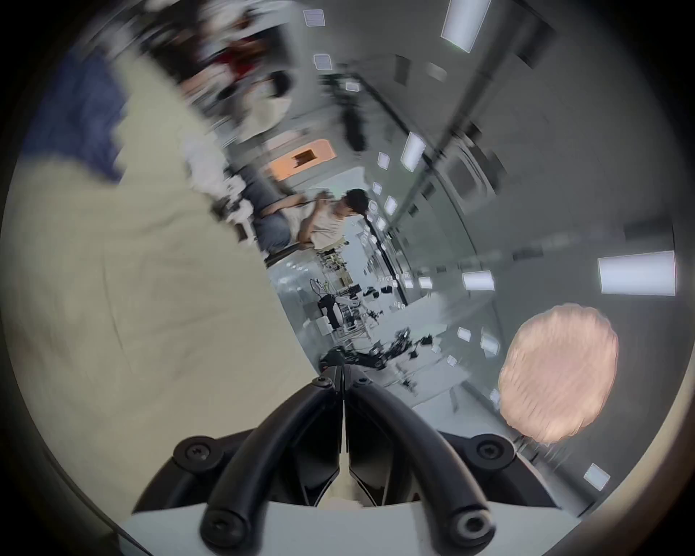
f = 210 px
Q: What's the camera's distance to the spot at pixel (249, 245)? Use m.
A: 0.749 meters or so.
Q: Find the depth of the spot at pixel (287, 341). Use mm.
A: Roughly 843 millimeters from the viewpoint.
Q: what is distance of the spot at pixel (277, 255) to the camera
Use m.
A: Approximately 1.352 meters.
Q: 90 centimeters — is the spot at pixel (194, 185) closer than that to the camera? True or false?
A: True
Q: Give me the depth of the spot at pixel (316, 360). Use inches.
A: Somewhere near 104.9 inches.
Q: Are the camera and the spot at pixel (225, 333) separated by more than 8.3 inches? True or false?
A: True
